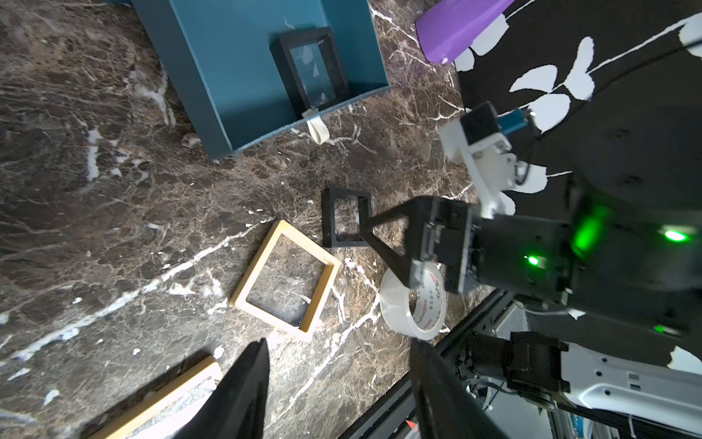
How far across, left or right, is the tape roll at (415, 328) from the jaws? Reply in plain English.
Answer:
The side offset from the fingertips to the tape roll at (415, 328) works out to 9.3 centimeters to the right.
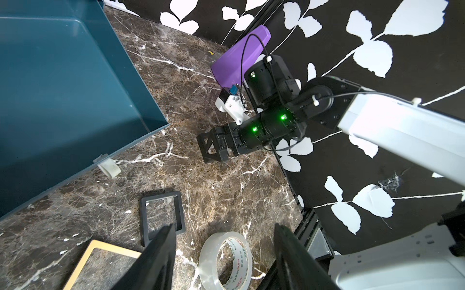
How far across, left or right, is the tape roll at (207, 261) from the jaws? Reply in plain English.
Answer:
The side offset from the fingertips to the tape roll at (207, 261) works out to 3.7 centimeters to the left.
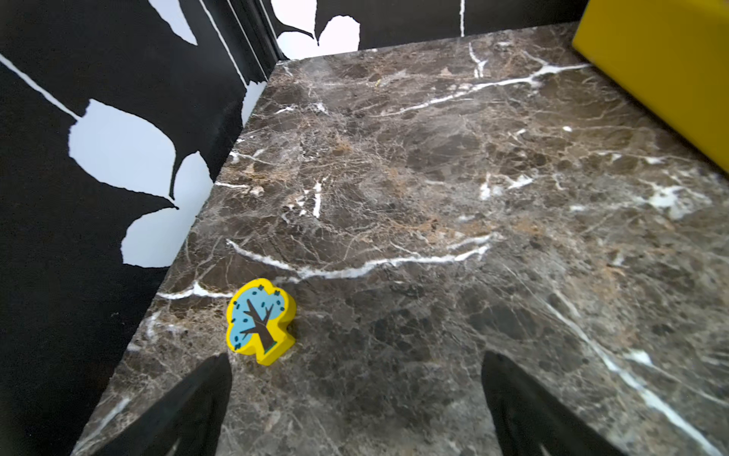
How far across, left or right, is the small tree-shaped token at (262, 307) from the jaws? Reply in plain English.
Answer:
The side offset from the fingertips to the small tree-shaped token at (262, 307) works out to 6.9 centimeters to the left.
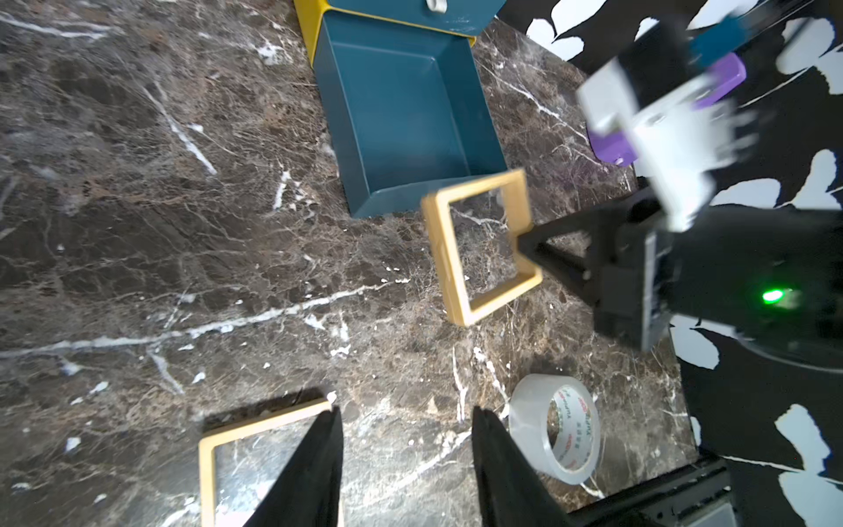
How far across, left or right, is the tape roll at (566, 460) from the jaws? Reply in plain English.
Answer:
The side offset from the fingertips to the tape roll at (566, 460) works out to 17.2 centimeters to the right.
